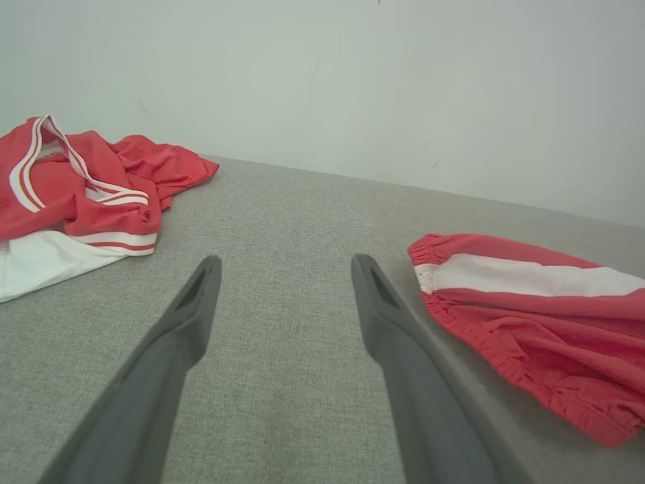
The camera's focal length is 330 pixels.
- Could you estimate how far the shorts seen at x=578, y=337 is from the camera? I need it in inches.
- 9.6 inches.
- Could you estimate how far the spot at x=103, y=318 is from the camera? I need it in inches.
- 8.0 inches.
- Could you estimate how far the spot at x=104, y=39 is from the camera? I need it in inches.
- 21.7 inches.
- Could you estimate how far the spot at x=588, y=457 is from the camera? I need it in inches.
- 8.1 inches.
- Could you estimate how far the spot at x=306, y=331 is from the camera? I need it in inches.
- 9.0 inches.
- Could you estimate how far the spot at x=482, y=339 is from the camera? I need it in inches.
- 9.1 inches.
